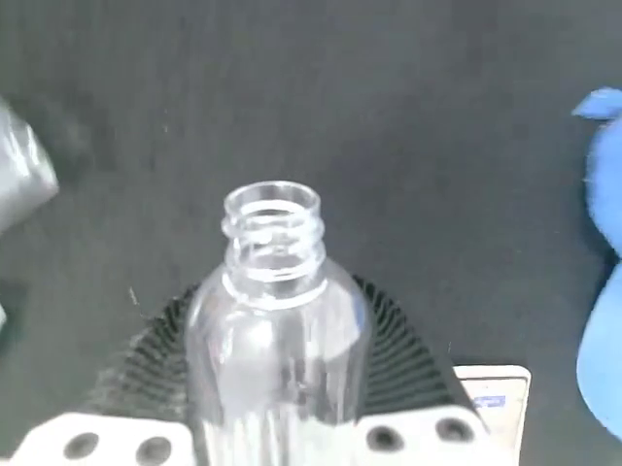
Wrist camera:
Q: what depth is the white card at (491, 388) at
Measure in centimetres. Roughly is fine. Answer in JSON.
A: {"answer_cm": 26}
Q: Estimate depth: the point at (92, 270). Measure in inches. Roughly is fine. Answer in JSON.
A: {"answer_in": 8}
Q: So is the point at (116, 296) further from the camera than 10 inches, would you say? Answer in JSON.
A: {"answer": false}
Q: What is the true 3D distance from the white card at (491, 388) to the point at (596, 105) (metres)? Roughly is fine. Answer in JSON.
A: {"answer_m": 0.18}
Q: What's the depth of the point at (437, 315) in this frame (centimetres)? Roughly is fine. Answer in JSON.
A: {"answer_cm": 25}
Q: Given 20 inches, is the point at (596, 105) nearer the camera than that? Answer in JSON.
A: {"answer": true}
